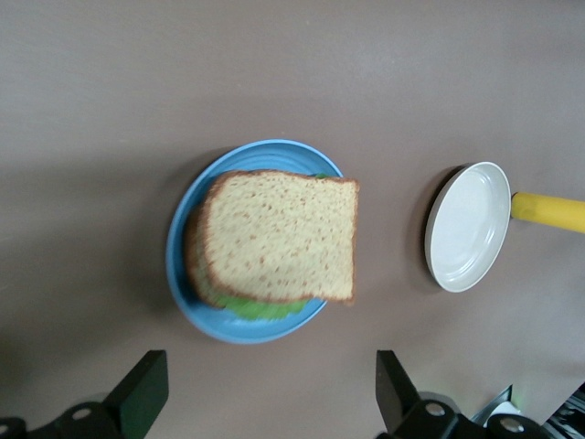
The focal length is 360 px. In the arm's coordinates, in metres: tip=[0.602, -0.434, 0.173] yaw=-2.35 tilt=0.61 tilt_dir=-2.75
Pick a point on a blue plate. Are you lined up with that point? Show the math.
Blue plate: pixel (180, 265)
Going straight down, the gripper lands at: (176, 249)
Gap right in the image ≈ 0.003 m
Gap up in the image ≈ -0.017 m
Image right, in the arm's axes = (cos(yaw), sin(yaw)) = (cos(-2.35), sin(-2.35)) = (-0.703, -0.711)
Image up, in the arm's axes = (-sin(yaw), cos(yaw)) = (0.711, -0.703)
Move = gap right × image right + gap up × image up = 0.003 × (-0.703, -0.711) + (-0.017) × (0.711, -0.703) = (-0.014, 0.010) m
Goal = tip + move = (0.602, -0.434) + (-0.014, 0.010) = (0.588, -0.424) m
Distance to move = √((-0.014)² + 0.010²) = 0.017 m
Lined up (within 0.02 m)? 0.017 < 0.02, so yes
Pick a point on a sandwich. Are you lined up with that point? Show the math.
Sandwich: pixel (279, 238)
Going straight down, the gripper lands at: (176, 249)
Gap right in the image ≈ 0.064 m
Gap up in the image ≈ 0.014 m
Image right, in the arm's axes = (cos(yaw), sin(yaw)) = (cos(-2.35), sin(-2.35)) = (-0.703, -0.711)
Image up, in the arm's axes = (-sin(yaw), cos(yaw)) = (0.711, -0.703)
Move = gap right × image right + gap up × image up = 0.064 × (-0.703, -0.711) + 0.014 × (0.711, -0.703) = (-0.035, -0.055) m
Goal = tip + move = (0.602, -0.434) + (-0.035, -0.055) = (0.567, -0.489) m
Distance to move = √((-0.035)² + (-0.055)²) = 0.065 m
Lined up (within 0.02 m)? 0.065 ≥ 0.02, so no
